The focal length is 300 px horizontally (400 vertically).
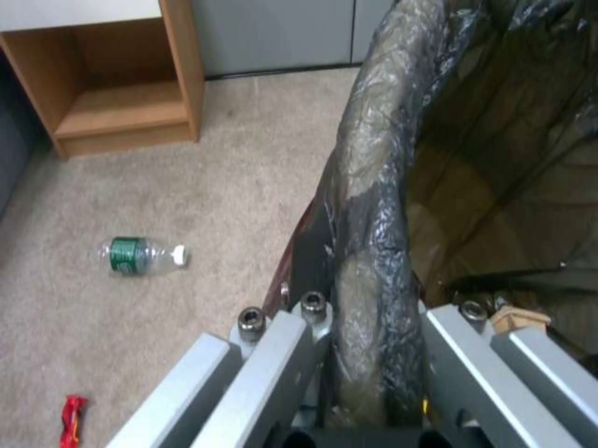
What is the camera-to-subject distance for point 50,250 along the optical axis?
688 mm

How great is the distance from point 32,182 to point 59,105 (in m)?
0.176

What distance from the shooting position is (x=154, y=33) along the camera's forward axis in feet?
3.276

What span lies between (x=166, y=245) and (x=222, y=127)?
394 millimetres

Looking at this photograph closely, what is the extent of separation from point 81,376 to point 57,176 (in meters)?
0.513

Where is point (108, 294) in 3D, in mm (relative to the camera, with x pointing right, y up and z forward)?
(-392, -102, 620)

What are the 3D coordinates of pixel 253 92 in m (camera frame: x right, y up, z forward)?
(-0.158, 0.353, 1.056)

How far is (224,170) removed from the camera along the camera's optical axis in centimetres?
82.6

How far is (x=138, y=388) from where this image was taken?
1.668ft

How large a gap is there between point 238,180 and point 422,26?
70.2cm

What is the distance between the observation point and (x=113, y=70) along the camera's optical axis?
103.0cm

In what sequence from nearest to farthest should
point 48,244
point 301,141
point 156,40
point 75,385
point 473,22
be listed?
point 473,22, point 75,385, point 48,244, point 301,141, point 156,40

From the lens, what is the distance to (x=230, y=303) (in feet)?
1.936

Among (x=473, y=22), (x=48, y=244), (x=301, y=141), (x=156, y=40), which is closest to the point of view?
(x=473, y=22)

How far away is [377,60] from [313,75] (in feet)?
3.459

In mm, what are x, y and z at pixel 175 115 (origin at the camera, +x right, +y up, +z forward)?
(-357, 243, 875)

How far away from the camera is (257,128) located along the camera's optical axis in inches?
36.77

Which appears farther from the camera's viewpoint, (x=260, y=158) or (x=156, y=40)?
(x=156, y=40)

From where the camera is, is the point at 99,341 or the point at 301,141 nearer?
the point at 99,341

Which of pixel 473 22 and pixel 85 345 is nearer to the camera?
pixel 473 22

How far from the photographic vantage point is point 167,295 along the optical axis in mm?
611

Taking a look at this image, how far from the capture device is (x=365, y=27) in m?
1.066

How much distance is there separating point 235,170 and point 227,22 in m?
0.453
